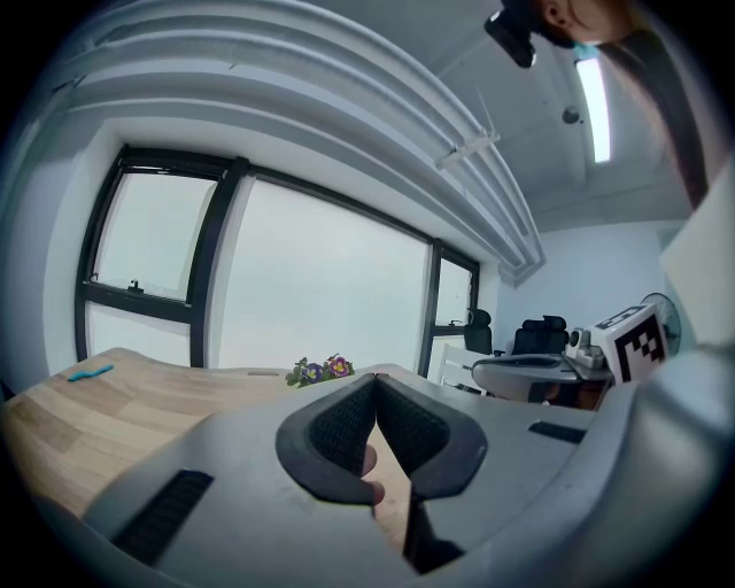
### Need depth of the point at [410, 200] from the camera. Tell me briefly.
From the lens, the point at [410, 200] is about 1049 mm away.

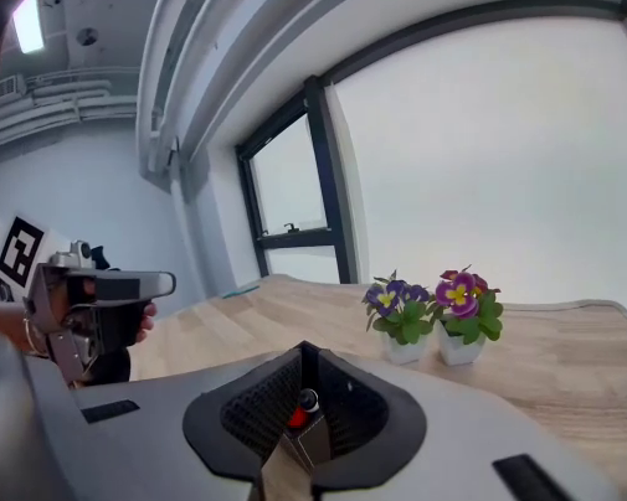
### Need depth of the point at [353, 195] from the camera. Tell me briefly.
From the lens, the point at [353, 195] is about 966 mm away.

